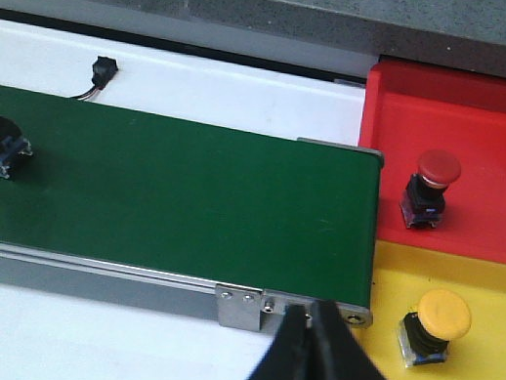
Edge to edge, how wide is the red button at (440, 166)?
0.036 metres.
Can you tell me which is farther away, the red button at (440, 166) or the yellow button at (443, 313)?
The red button.
